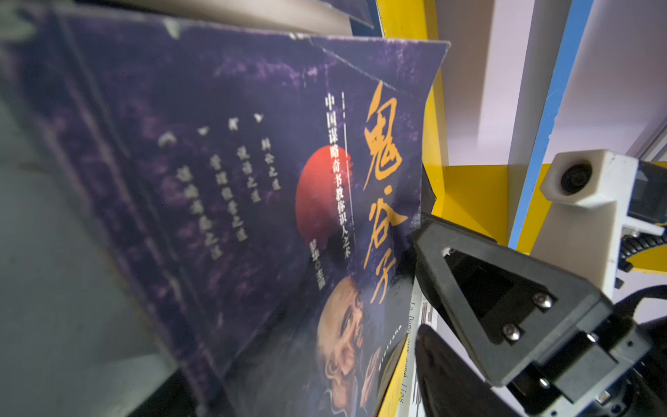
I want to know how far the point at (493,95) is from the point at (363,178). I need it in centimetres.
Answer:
Approx. 57.1 centimetres.
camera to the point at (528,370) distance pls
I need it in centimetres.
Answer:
Approx. 12.2 centimetres.
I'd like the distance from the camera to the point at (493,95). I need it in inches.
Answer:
Approx. 20.0 inches.
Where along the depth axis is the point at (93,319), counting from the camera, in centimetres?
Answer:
Approx. 6.2 centimetres.
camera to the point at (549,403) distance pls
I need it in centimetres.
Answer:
Approx. 11.3 centimetres.
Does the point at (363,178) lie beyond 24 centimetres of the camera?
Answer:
No.
